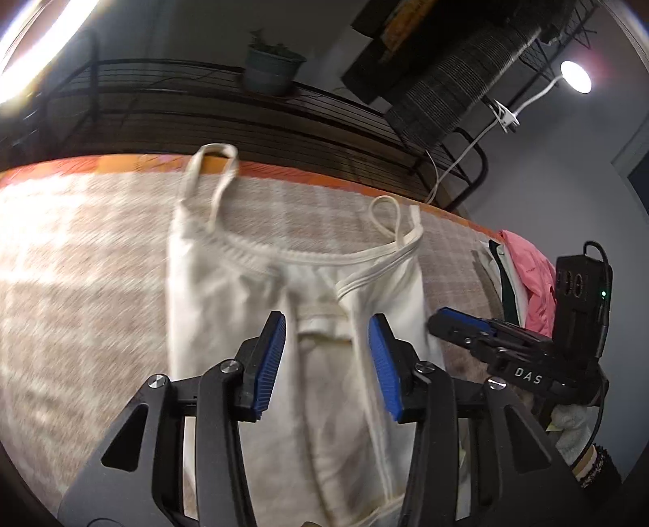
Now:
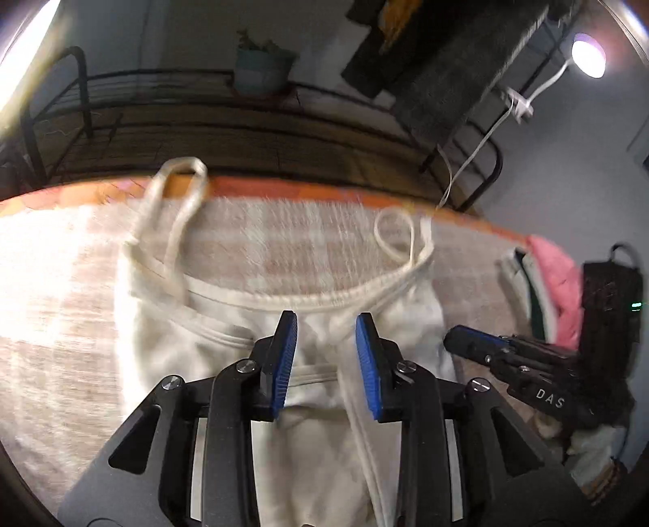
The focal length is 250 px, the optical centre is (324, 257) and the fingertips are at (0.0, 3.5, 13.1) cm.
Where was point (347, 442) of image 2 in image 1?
[350, 370]
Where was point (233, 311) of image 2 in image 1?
[264, 258]
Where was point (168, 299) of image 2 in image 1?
[218, 242]
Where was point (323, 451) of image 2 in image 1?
[330, 376]
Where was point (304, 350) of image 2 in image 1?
[316, 291]
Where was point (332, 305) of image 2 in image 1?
[338, 262]
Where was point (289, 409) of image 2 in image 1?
[305, 336]
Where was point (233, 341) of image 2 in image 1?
[269, 276]
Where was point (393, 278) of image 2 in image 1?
[385, 251]
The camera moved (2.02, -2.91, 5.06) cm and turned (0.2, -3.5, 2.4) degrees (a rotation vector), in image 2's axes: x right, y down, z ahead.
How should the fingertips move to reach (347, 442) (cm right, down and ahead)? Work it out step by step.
In image 1: (350, 370)
Lens distortion: too large to triangulate
Depth by eye ≈ 12.2 cm
Right of the camera ≈ 1.4 cm
Down from the camera ≈ 11.3 cm
Offset = (right, down, depth) − fingertips = (1.4, 11.3, 12.2) − (0.0, 3.5, 13.1) = (1.4, 7.8, -0.9) cm
Between the fingers? no
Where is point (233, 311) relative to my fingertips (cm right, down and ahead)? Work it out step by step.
In image 1: (264, 258)
Lens distortion: too large to triangulate
Depth by eye ≈ 14.5 cm
Right of the camera ≈ -5.6 cm
Down from the camera ≈ 3.3 cm
Offset = (right, down, depth) − fingertips = (-5.6, 3.3, 14.5) − (0.0, 3.5, 13.1) = (-5.6, -0.2, 1.4) cm
Between the fingers? no
